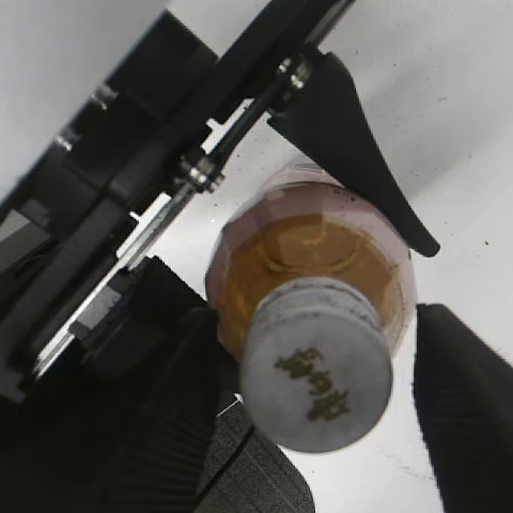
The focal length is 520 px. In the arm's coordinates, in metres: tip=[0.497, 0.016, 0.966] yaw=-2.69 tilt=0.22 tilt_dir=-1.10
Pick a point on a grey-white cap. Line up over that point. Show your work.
Grey-white cap: pixel (316, 378)
Going straight down, the gripper lands at: (319, 346)
Offset right in the image ≈ -0.001 m
Offset up in the image ≈ 0.003 m
Image right, in the arm's axes = (cos(yaw), sin(yaw)) = (cos(-2.69), sin(-2.69)) = (-0.900, -0.436)
Image up, in the arm's axes = (-sin(yaw), cos(yaw)) = (0.436, -0.900)
Move = offset right × image right + offset up × image up = -0.001 × (-0.900, -0.436) + 0.003 × (0.436, -0.900) = (0.002, -0.002) m
New position = tip + move = (0.497, 0.016) + (0.002, -0.002) = (0.499, 0.014) m
Length of the move = √(0.002² + (-0.002)²) = 0.003 m
Lined up before the move (within 0.02 m)? 0.003 < 0.02, so yes
